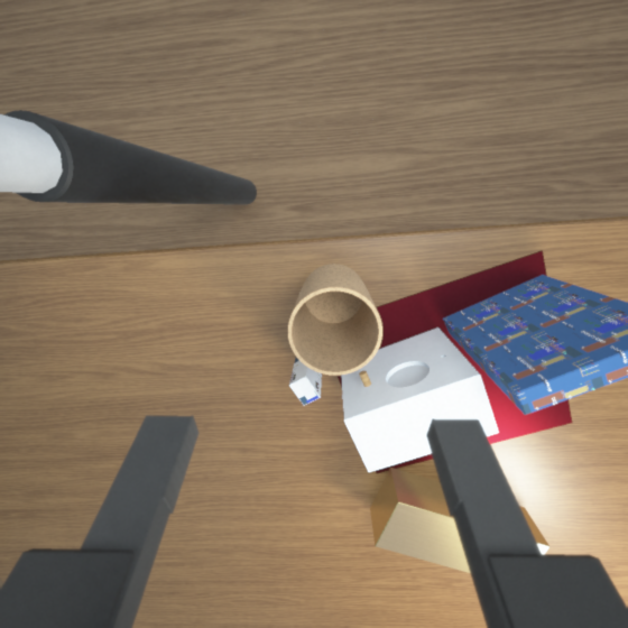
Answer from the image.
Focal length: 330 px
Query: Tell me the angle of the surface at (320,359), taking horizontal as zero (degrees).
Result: 90 deg.
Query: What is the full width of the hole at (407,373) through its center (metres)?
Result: 0.05 meters.
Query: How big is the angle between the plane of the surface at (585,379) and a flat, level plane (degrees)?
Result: 0 deg.
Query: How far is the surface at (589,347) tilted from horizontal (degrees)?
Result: 90 deg.
